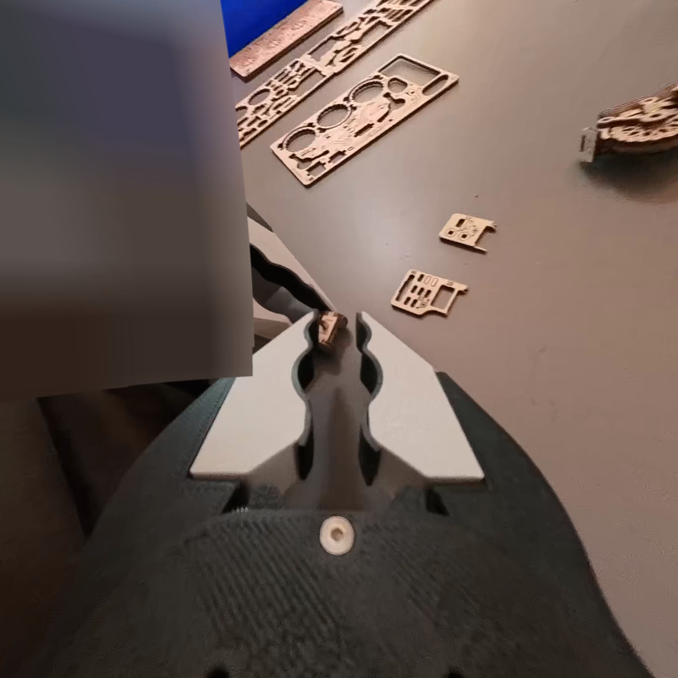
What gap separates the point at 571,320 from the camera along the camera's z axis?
0.480 feet

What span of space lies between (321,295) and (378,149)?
162 mm

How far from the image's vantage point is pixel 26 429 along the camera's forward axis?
0.476 feet

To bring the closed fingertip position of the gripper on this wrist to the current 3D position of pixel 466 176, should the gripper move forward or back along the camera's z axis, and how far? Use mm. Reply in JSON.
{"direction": "forward", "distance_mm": 54}

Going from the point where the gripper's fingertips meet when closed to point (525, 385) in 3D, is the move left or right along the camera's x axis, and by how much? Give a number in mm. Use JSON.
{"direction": "right", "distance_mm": 93}

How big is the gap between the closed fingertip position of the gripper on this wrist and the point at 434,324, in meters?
0.059

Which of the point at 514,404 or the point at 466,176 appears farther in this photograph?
the point at 466,176

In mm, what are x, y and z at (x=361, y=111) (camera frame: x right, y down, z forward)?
(22, -220, 275)

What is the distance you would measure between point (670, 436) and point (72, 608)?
19.2cm

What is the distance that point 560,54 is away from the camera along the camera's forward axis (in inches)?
8.97

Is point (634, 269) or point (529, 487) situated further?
point (634, 269)

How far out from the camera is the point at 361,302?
0.623ft

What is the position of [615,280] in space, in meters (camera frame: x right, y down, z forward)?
(0.143, -0.031, 0.148)

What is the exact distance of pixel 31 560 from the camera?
11.7 centimetres

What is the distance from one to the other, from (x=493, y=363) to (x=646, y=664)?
0.113m

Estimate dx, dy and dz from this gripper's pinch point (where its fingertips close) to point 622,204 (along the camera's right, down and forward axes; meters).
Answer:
(0.162, -0.063, 0.010)

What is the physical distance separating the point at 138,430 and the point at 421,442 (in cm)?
18.9

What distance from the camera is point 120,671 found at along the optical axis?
0.121ft

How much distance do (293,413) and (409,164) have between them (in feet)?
0.765

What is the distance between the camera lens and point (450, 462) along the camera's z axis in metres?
0.066

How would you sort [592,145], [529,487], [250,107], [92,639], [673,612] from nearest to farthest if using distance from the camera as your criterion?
1. [92,639]
2. [529,487]
3. [673,612]
4. [592,145]
5. [250,107]

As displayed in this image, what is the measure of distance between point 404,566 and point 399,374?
5.3 centimetres

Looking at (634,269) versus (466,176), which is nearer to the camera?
(634,269)

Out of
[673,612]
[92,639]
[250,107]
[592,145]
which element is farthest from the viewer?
[250,107]

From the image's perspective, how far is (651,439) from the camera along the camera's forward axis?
118 millimetres

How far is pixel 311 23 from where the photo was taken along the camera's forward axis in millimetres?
393

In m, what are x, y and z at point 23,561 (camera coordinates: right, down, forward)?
(-0.128, 0.091, 0.116)
